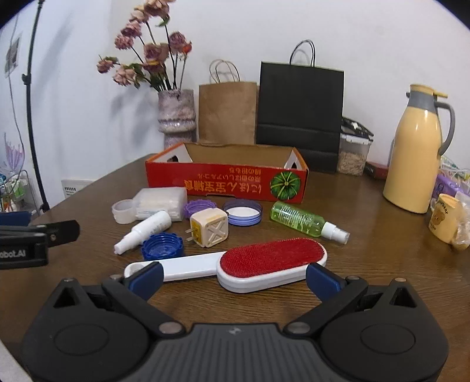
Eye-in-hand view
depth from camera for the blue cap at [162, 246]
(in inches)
10.3 in

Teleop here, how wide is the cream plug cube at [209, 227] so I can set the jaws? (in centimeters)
5.1 cm

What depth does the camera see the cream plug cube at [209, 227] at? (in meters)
0.277 m

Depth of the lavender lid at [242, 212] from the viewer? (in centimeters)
37.0 cm

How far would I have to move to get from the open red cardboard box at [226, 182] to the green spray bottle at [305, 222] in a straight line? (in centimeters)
17.4 cm

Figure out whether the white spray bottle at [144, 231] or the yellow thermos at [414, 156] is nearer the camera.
the white spray bottle

